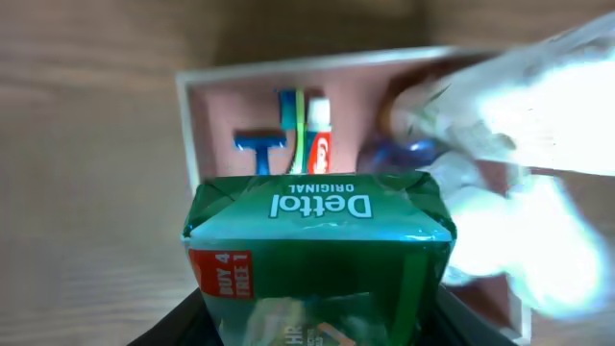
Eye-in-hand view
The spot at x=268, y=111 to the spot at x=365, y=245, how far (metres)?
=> 0.203 metres
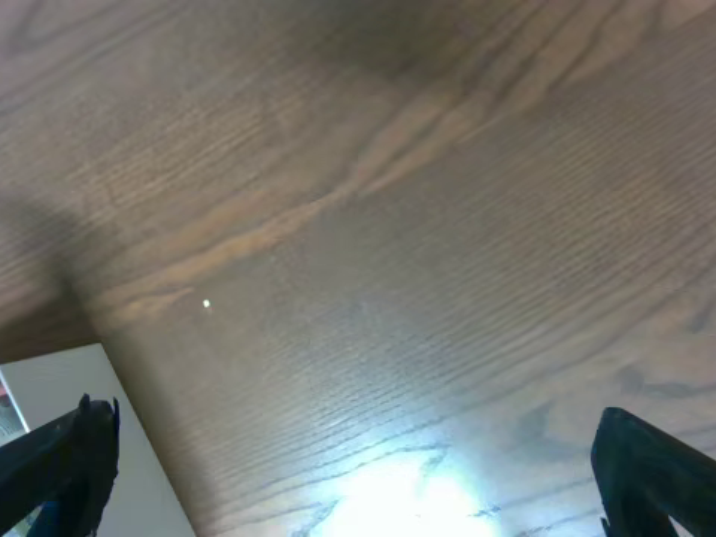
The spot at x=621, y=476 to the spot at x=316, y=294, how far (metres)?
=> 0.269 metres
